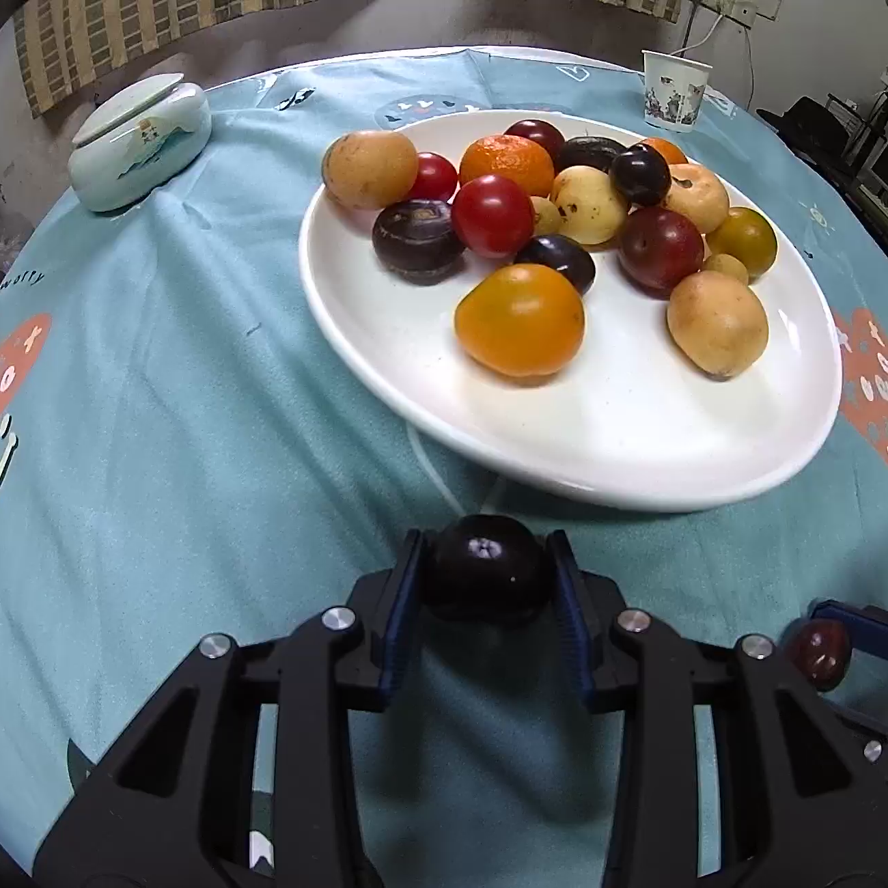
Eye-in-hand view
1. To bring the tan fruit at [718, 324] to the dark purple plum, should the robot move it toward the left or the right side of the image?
Left
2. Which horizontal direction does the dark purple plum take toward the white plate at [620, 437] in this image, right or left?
Right
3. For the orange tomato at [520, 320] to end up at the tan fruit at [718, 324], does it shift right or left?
Right
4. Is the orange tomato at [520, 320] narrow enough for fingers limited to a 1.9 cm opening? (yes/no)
No
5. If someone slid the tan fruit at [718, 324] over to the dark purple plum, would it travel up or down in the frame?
Down
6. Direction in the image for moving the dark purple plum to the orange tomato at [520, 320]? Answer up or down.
Up
